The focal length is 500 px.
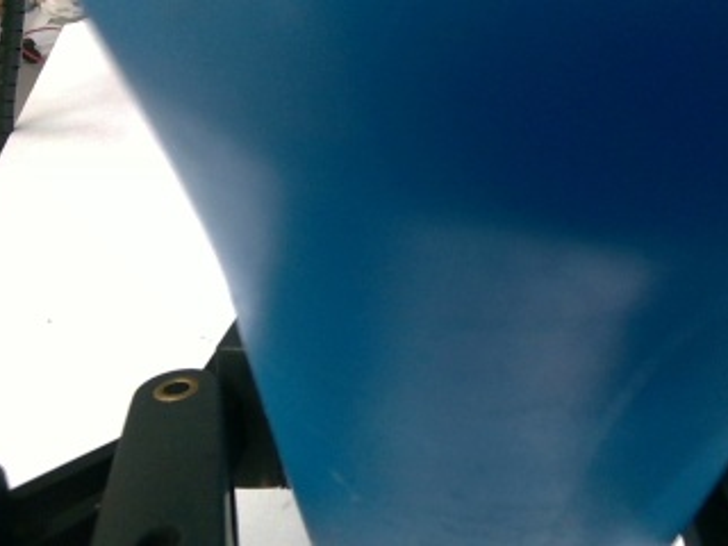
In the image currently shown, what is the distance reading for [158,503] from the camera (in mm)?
56

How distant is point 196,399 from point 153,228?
8.07 inches

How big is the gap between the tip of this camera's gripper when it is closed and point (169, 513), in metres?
0.070

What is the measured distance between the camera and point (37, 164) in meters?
0.306

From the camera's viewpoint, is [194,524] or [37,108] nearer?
[194,524]

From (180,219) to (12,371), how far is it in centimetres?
10.1

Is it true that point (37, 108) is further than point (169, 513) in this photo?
Yes

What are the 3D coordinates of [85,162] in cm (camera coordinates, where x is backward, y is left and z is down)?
(-30.5, 16.8, -6.7)

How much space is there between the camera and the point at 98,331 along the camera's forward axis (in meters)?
0.208

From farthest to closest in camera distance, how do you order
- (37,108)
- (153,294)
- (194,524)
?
(37,108)
(153,294)
(194,524)

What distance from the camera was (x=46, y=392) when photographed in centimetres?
18.8

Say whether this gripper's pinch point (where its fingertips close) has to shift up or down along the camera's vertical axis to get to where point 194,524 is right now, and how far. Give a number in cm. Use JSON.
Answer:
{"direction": "down", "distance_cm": 2.1}

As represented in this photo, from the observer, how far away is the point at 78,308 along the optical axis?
21.8 cm

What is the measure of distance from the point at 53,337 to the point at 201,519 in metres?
0.188

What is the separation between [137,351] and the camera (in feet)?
0.655

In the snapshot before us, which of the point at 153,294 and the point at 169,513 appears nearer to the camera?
the point at 169,513

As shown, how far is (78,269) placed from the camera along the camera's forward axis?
0.236 meters

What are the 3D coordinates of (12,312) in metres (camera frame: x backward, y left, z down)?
(-0.219, 0.151, 0.017)

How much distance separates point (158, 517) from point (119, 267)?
20.5 centimetres

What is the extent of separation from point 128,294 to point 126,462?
178 mm

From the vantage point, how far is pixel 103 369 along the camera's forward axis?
19.4 cm

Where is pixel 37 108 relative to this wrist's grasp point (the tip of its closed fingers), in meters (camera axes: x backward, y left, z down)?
(-0.251, 0.247, -0.124)

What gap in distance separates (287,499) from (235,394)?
0.091m

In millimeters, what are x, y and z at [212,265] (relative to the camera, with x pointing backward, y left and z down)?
(-234, 70, -4)

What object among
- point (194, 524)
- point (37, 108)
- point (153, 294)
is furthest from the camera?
point (37, 108)

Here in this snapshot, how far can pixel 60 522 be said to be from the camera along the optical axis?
6.7cm

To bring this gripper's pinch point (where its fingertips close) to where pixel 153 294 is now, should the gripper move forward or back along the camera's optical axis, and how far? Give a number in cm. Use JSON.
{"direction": "forward", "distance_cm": 11.0}
